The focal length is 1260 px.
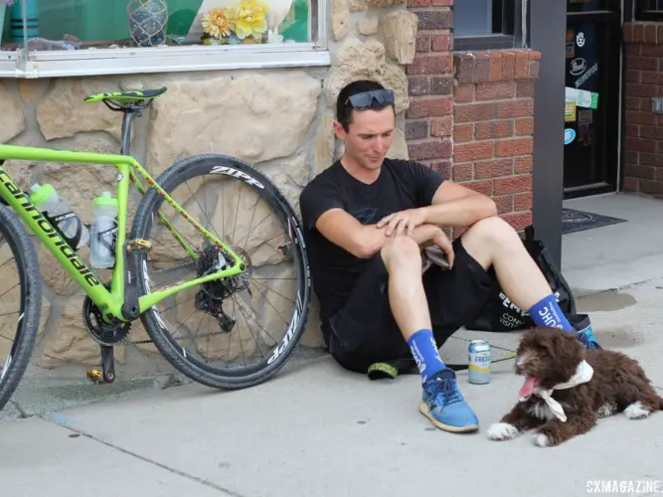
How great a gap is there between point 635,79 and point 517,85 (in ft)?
8.63

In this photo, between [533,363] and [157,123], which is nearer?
[533,363]

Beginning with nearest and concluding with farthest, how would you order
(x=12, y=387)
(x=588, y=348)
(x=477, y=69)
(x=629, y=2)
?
(x=12, y=387) → (x=588, y=348) → (x=477, y=69) → (x=629, y=2)

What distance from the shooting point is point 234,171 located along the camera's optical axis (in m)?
4.87

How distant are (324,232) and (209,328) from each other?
64 cm

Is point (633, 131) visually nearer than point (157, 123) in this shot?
No

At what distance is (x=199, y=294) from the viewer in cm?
482

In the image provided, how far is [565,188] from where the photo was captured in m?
8.35

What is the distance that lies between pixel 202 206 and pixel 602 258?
2.79m

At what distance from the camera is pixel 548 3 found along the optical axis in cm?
609

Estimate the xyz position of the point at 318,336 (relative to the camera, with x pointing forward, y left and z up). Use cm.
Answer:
(528, 5, -37)

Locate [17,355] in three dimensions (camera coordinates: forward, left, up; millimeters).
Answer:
(3927, 985, -335)

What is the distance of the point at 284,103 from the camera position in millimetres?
5065

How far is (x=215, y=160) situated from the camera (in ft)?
15.7

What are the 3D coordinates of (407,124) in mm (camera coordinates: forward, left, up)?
(5480, -330, 540)

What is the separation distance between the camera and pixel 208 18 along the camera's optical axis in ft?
16.6

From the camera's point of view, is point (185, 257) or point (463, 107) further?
point (463, 107)

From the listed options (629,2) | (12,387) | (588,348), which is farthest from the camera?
(629,2)

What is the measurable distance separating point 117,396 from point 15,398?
377mm

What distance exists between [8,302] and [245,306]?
951 millimetres

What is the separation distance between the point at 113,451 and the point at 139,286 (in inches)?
25.0

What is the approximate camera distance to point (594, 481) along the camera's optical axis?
384cm

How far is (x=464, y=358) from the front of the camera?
5.22 m
